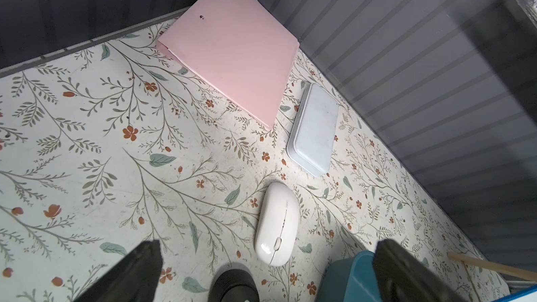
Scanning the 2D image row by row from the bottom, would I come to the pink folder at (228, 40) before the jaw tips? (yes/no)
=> no
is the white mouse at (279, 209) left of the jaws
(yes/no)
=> no
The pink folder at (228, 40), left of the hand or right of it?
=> left
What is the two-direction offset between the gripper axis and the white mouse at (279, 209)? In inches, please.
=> right 0.9 / down 6.6
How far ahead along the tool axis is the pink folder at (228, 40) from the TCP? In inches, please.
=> 16.1
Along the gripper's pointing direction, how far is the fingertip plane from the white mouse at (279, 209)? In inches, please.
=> 7.1
